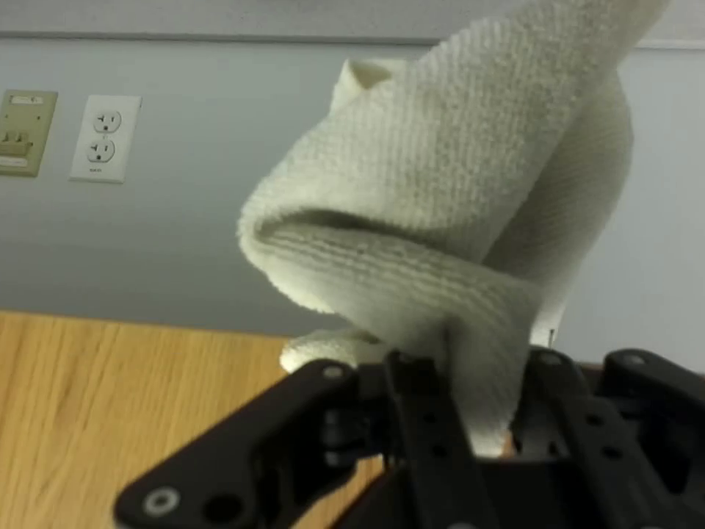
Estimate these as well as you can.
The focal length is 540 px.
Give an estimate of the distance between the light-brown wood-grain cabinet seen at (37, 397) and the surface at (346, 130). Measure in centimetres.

16.3 centimetres

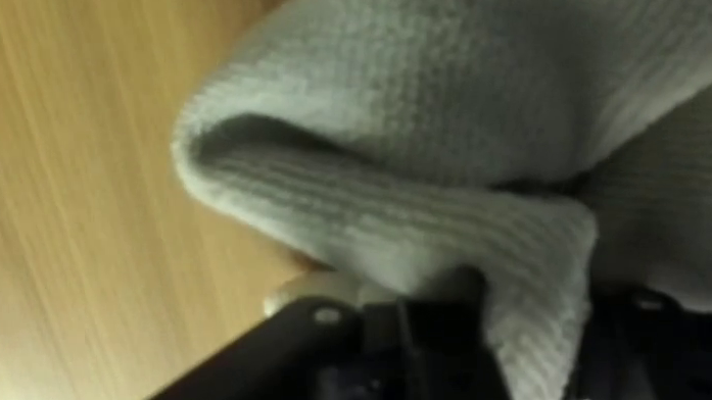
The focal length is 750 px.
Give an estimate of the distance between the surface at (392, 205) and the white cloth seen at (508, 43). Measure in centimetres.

3.2 centimetres

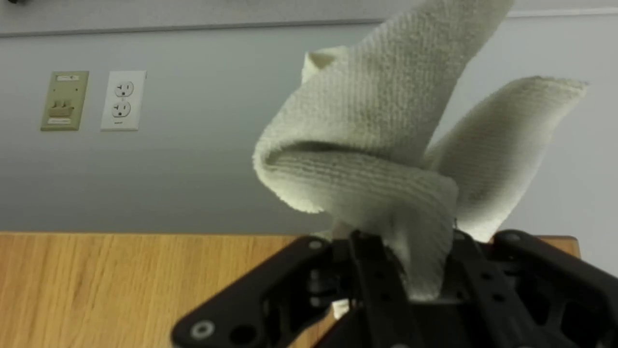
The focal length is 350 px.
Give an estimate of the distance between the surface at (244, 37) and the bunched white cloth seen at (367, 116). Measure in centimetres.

59.6 centimetres

